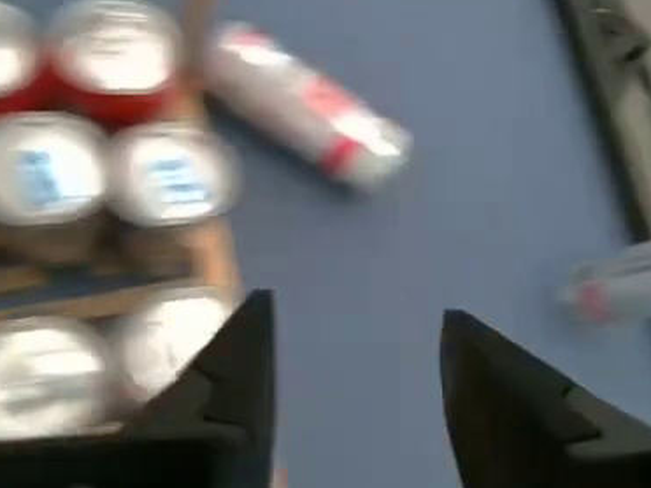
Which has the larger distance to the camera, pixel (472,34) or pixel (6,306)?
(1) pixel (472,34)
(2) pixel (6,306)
(1) pixel (472,34)

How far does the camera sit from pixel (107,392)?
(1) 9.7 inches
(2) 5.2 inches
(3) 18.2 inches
(1) 9.7 inches

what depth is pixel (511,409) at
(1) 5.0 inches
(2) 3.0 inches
(2) 3.0 inches

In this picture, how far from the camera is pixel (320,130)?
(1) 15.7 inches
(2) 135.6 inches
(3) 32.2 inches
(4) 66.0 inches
(1) 15.7 inches

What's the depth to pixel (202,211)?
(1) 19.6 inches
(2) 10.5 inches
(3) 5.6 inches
(2) 10.5 inches

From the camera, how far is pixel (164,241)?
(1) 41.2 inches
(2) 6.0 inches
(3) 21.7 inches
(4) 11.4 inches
(4) 11.4 inches

